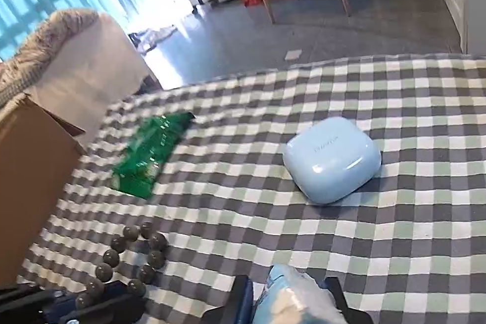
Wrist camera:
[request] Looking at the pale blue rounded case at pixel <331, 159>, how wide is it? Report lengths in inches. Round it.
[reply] 2
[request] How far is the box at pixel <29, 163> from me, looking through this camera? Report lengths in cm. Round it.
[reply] 23
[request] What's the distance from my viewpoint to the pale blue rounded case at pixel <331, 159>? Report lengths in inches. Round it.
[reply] 6
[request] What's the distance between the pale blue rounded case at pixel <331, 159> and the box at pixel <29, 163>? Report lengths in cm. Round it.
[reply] 30
